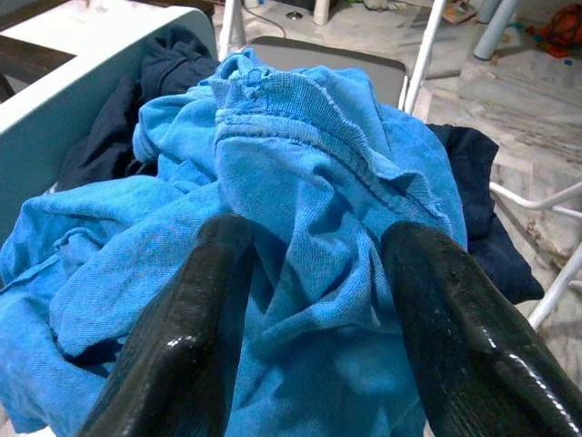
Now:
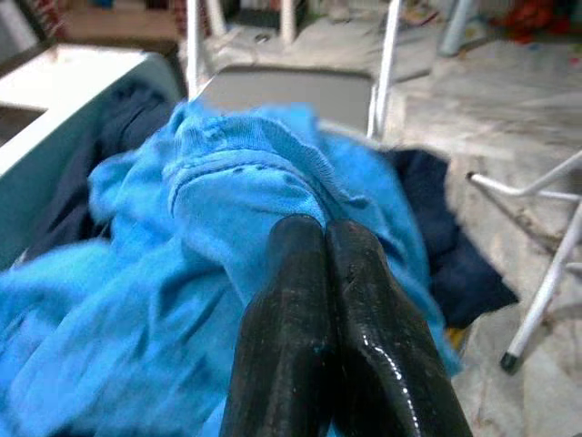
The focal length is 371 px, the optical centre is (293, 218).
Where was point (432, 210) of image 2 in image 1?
[473, 194]
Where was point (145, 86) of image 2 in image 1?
[187, 38]
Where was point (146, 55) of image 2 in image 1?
[190, 9]
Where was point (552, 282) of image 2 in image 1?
[553, 298]
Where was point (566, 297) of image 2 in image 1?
[563, 314]
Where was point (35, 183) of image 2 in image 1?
[72, 118]
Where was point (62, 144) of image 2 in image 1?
[101, 83]
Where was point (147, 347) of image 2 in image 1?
hidden
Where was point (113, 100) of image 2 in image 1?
[155, 46]
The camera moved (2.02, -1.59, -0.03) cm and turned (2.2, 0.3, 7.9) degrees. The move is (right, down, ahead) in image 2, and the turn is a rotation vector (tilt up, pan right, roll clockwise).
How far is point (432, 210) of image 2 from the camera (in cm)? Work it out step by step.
Match in image 1: (473, 194)
Lens distortion: small
Corrected for the turn = (473, 194) rotated by (-2.2, -0.3, -7.9) degrees = (466, 184)
Parallax in x = 466 - 432 = 34 px
Pixels from centre = 466 - 293 = 173 px
Depth = (focal length * move right - pixels from centre * move ahead) / parallax = (371 * 2.02 - 173 * (-0.03)) / 34 = (749.42 - (-5.19)) / 34 = 754.61 / 34 = 22.2 cm
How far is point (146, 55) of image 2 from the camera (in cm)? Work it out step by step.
Match in image 1: (190, 9)
Lens distortion: small
Corrected for the turn = (190, 9) rotated by (-2.2, -0.3, -7.9) degrees = (164, 43)
Parallax in x = 164 - 146 = 18 px
Pixels from centre = 164 - 293 = -129 px
Depth = (focal length * move right - pixels from centre * move ahead) / parallax = (371 * 2.02 - (-129) * (-0.03)) / 18 = (749.42 - 3.87) / 18 = 745.55 / 18 = 41.4 cm
